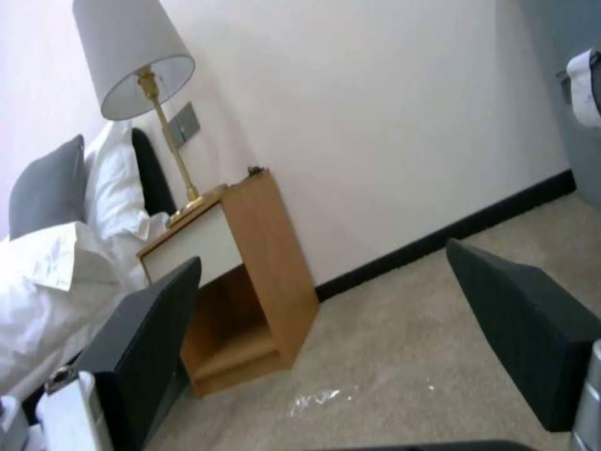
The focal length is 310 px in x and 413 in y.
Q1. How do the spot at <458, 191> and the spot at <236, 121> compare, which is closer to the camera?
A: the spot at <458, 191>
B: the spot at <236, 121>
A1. A

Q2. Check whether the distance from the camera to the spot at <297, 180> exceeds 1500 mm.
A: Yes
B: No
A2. B

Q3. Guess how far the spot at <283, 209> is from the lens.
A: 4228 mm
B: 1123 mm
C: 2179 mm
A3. B

